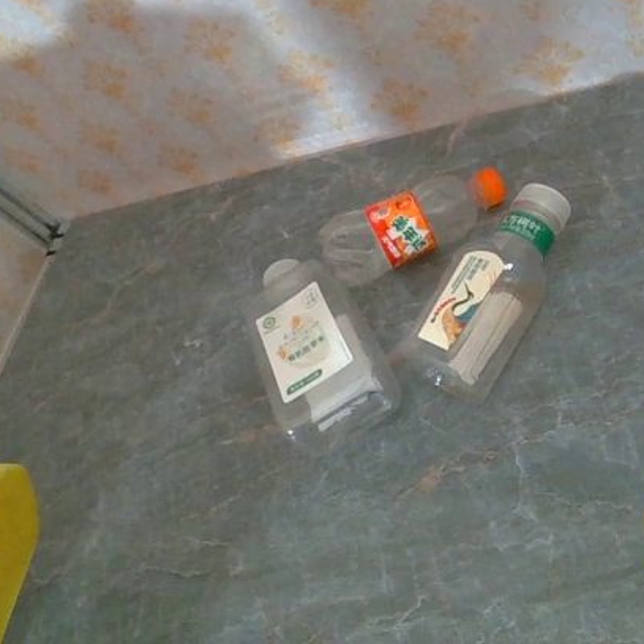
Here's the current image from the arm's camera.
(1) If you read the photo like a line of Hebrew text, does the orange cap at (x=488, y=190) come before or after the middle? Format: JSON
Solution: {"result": "before"}
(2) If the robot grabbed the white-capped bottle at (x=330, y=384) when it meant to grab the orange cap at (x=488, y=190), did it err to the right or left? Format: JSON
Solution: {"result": "left"}
